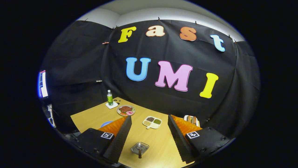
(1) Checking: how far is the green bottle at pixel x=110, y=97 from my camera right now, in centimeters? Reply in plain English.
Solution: Along the camera's viewing axis, the green bottle at pixel x=110, y=97 is 78.0 cm out.
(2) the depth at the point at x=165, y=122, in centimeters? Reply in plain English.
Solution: The point at x=165, y=122 has a depth from the camera of 66.1 cm.
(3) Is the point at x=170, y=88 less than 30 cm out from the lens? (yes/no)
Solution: No.
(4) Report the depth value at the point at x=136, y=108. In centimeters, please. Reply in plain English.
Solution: Seen from the camera, the point at x=136, y=108 lies at a depth of 88.4 cm.
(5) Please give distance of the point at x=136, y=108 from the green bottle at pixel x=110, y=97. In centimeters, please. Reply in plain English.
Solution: Straight-line distance, the point at x=136, y=108 to the green bottle at pixel x=110, y=97: 34.7 cm.
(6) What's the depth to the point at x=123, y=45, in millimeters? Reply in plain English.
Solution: Looking through the camera, the point at x=123, y=45 is about 803 mm away.
